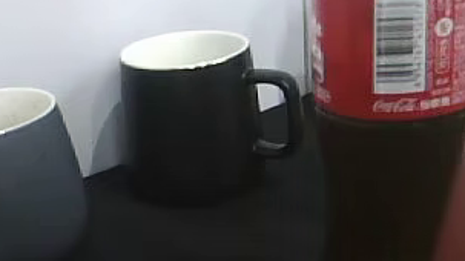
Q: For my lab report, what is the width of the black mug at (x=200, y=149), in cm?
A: 10.3 centimeters.
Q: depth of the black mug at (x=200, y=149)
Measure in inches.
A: 17.1 inches.
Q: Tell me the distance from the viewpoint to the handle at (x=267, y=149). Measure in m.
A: 0.446 meters.
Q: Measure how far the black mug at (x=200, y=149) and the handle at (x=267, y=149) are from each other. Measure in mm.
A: 42 millimeters.
